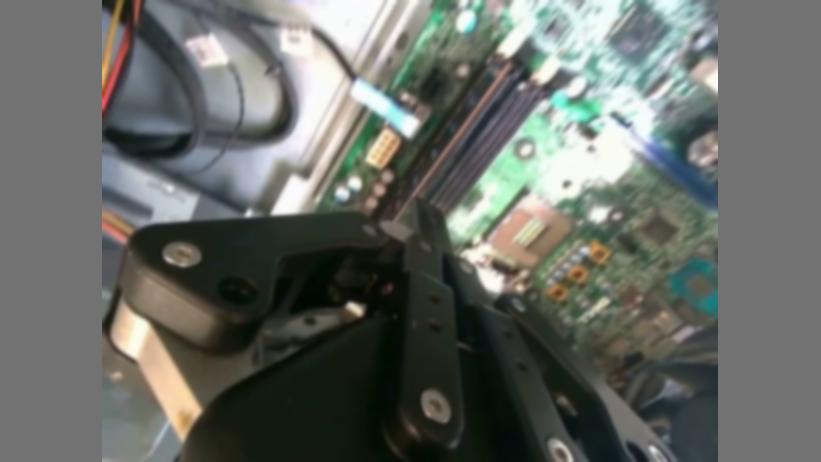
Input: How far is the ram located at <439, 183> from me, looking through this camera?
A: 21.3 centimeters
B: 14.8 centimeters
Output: A
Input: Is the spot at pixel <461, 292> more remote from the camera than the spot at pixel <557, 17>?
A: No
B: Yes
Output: A
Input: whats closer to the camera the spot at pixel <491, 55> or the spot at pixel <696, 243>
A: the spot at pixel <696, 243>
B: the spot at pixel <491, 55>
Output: B
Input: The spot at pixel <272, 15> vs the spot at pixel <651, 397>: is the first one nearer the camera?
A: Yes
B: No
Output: A
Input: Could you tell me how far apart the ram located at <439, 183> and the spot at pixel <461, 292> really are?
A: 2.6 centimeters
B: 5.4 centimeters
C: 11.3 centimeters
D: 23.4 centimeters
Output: C
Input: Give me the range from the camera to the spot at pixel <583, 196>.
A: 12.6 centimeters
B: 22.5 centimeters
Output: B
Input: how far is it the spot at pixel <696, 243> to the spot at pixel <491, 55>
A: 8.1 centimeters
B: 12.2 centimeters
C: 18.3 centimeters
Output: C
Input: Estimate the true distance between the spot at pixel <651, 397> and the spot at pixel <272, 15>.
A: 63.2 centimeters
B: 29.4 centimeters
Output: B
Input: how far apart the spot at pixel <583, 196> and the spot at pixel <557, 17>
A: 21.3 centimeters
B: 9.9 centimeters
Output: B
